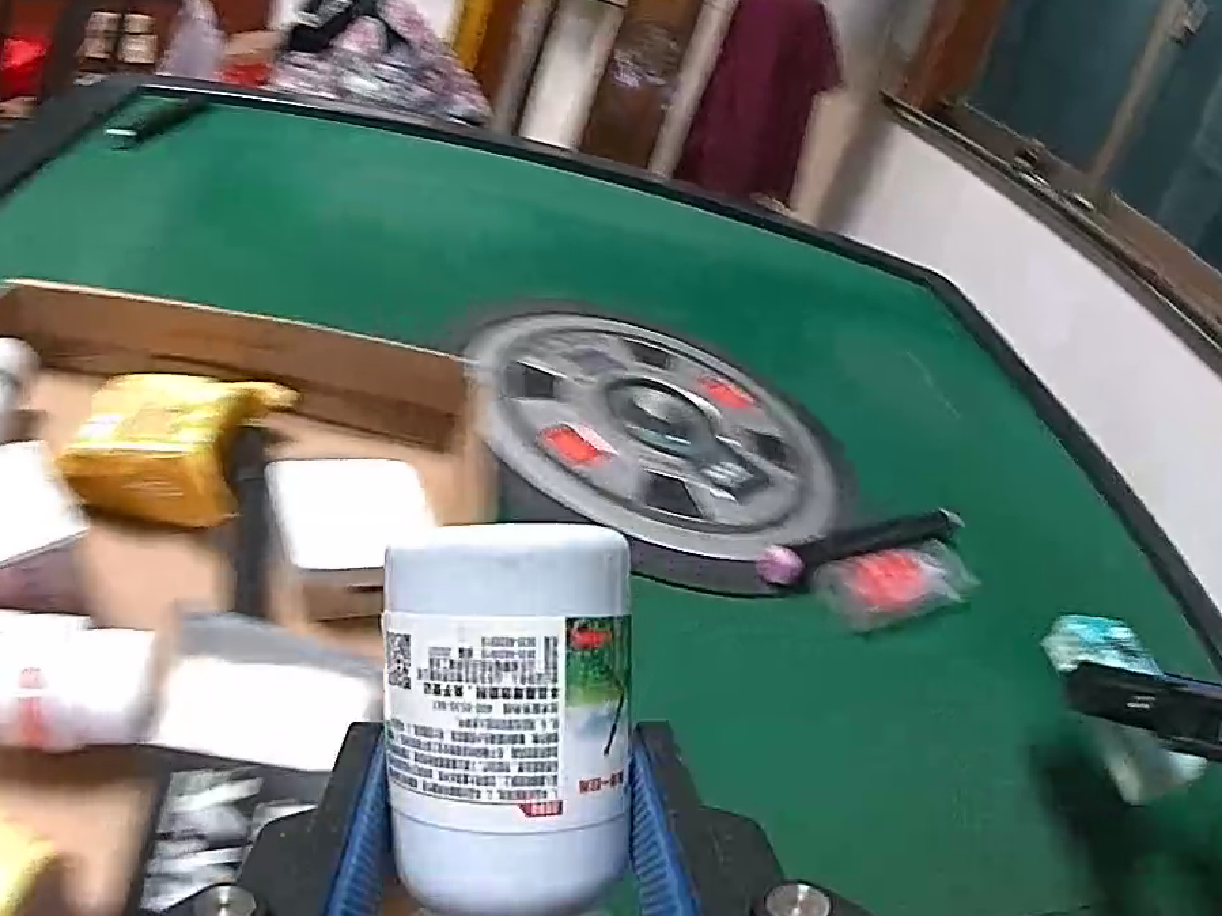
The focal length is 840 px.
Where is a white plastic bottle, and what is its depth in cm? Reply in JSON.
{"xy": [506, 701], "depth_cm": 9.6}
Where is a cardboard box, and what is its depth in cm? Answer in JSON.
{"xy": [230, 333], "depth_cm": 30.8}
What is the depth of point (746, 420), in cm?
43.3
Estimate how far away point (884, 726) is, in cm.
28.9
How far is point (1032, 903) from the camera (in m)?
0.238
